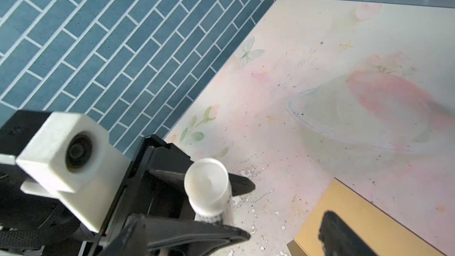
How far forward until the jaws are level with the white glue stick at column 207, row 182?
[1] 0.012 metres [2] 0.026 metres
2
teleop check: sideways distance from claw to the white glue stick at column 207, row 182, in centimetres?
1.1 centimetres left.
